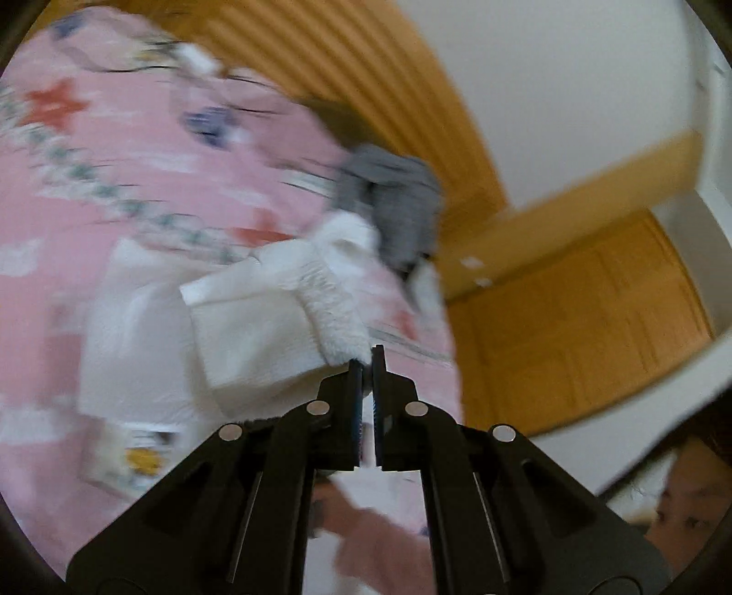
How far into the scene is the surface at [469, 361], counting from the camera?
Depth: 153.1 centimeters.
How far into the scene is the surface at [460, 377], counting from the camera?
Depth: 151.8 centimeters.
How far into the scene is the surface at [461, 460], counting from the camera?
Depth: 5.5 centimeters.
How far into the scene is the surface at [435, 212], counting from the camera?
Depth: 82.9 centimeters.
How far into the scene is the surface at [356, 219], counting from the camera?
Depth: 67.1 centimeters.
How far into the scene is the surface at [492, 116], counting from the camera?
Depth: 81.1 centimeters.
